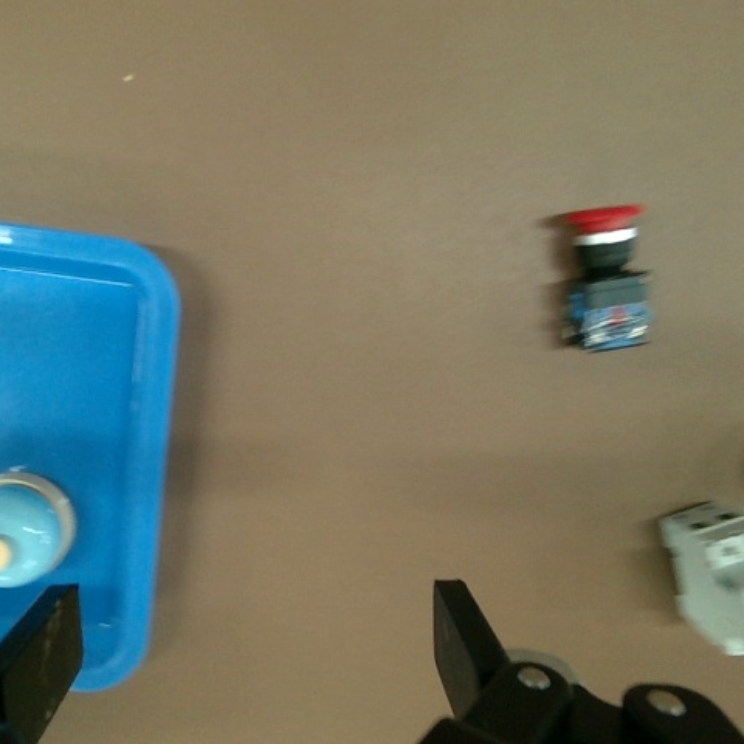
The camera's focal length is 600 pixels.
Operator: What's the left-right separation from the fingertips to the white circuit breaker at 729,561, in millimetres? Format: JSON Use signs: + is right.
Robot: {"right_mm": 259}
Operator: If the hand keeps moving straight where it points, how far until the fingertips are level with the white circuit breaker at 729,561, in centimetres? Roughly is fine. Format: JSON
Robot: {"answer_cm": 17}
